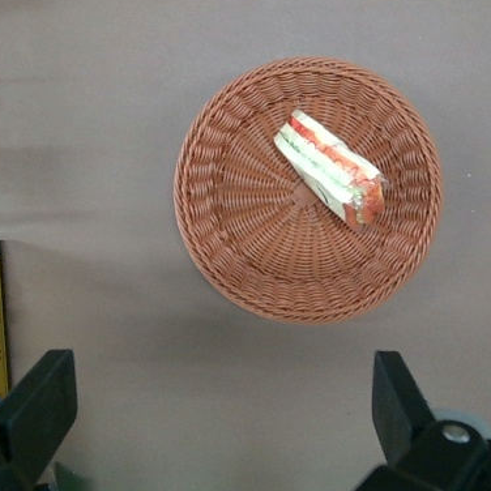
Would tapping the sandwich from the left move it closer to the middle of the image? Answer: no
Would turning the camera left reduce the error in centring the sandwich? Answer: no
